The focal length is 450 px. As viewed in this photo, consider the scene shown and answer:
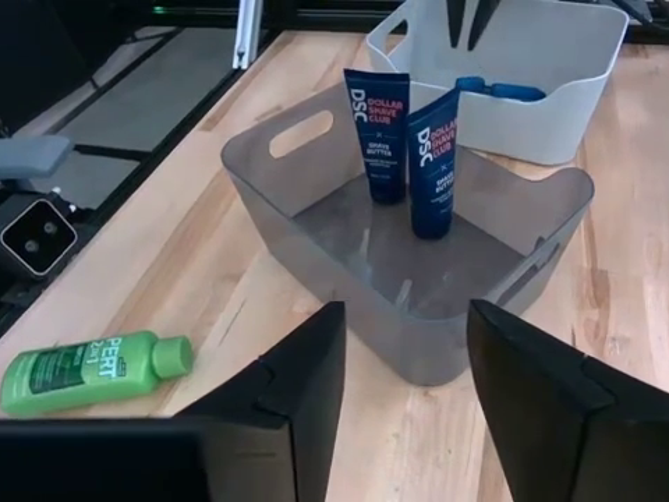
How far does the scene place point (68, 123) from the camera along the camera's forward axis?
2.250m

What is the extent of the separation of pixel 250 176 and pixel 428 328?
0.588 feet

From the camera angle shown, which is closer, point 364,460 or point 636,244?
point 364,460

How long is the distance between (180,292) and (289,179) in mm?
111

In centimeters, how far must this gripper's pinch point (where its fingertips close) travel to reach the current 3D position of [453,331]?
9.2

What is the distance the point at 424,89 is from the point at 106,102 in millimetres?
2403

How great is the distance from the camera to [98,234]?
0.381m

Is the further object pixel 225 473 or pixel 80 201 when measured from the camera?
pixel 80 201

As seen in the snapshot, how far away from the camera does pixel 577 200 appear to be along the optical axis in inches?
9.32

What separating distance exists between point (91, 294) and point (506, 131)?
13.12 inches

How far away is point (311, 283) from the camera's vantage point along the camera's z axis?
291 millimetres

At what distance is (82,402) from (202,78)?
2.384m

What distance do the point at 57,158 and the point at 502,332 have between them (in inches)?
34.00

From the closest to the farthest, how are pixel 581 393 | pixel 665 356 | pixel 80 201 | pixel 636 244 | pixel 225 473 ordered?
pixel 225 473 < pixel 581 393 < pixel 665 356 < pixel 636 244 < pixel 80 201

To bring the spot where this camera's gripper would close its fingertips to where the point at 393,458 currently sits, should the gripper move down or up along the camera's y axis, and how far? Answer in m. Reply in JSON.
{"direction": "down", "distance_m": 0.088}

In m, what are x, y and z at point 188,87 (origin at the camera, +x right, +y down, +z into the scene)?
(-0.728, -0.826, 2.339)

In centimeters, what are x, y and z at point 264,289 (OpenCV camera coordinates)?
(-4.8, 2.6, 31.8)

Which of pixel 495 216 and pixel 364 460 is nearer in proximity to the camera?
pixel 364 460

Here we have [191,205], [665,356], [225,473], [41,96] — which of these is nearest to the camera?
[225,473]

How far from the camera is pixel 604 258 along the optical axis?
293 millimetres

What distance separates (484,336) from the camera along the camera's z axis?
9.9 cm

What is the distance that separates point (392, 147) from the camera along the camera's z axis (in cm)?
31.4

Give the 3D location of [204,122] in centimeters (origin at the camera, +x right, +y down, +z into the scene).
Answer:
(-13.3, -13.3, 47.9)

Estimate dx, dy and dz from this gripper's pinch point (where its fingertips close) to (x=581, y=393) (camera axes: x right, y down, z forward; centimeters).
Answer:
(1.6, 0.3, -4.6)

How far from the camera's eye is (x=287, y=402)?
2.48 inches

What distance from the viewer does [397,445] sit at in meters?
0.234

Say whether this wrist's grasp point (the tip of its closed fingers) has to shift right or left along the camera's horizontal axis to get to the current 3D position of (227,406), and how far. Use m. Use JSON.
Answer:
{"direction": "left", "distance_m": 0.034}
